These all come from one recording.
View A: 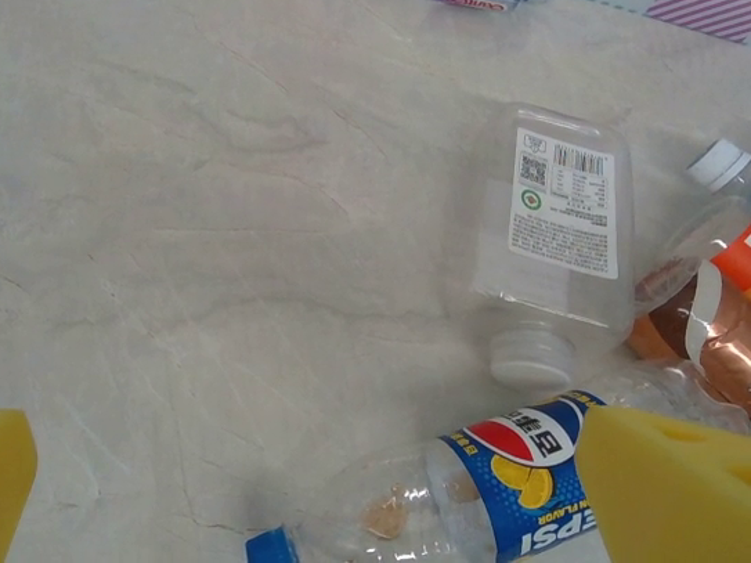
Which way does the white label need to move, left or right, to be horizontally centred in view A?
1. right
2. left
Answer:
2
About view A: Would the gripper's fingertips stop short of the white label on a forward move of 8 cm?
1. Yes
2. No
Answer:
1
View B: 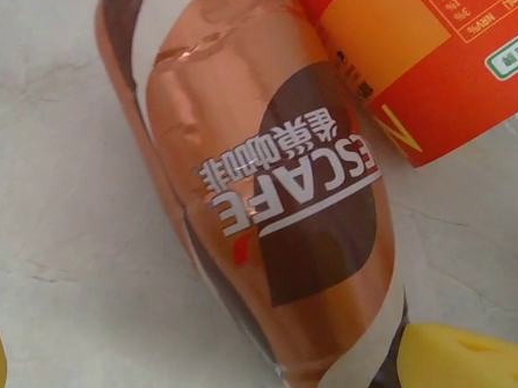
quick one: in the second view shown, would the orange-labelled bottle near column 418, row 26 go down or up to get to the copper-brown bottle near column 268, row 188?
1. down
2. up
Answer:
1
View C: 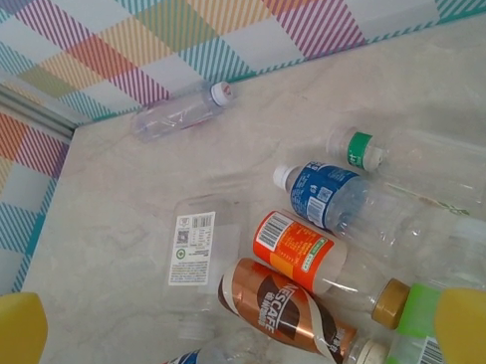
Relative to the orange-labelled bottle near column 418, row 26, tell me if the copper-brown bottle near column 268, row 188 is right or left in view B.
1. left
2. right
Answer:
1
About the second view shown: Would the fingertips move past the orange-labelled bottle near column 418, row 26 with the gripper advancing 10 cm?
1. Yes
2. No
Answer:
1
